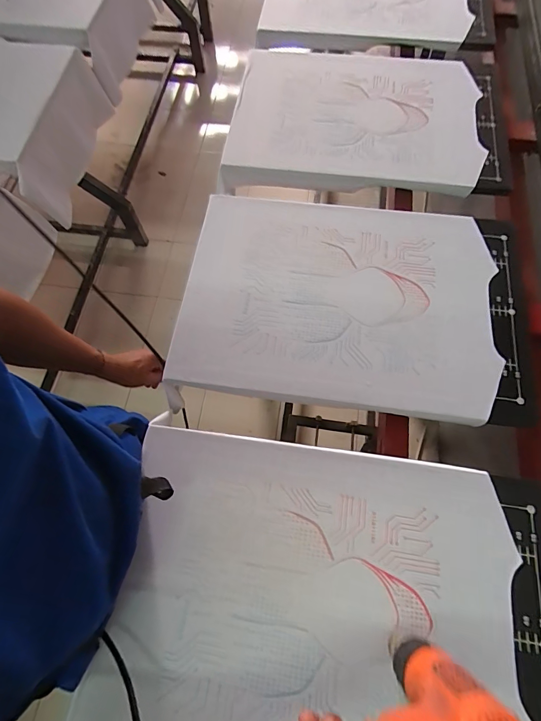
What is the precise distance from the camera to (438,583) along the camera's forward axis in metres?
0.49

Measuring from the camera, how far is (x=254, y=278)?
68.3 cm

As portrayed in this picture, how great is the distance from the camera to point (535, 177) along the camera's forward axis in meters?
0.89

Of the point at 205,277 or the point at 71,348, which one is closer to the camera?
the point at 71,348

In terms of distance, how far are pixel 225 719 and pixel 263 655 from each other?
7.7 cm

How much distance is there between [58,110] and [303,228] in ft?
2.72

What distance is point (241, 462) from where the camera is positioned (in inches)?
21.77

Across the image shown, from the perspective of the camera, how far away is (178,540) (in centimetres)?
51.3

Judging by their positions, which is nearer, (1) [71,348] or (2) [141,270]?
(1) [71,348]

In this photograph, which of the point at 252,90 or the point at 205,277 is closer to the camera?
the point at 205,277

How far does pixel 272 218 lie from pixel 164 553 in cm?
61.9

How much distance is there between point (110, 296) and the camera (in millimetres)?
1804

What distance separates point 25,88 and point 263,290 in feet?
3.26

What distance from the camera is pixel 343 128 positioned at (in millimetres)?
846

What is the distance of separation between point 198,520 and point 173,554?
0.177 ft

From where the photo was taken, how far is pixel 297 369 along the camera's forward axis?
1.973ft

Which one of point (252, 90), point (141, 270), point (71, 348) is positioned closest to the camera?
point (71, 348)

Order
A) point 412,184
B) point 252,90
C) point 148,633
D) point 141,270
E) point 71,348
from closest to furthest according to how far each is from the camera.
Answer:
point 148,633
point 71,348
point 412,184
point 252,90
point 141,270

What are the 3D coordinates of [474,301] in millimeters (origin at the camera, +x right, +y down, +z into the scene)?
(357, -103, 645)

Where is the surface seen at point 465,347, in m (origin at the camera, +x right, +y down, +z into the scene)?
(0.318, -0.021, 0.602)

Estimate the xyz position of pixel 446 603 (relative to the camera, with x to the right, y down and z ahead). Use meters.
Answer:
(0.230, 0.317, 0.482)

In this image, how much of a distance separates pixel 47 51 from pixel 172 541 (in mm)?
1332

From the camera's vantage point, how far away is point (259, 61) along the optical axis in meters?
0.93
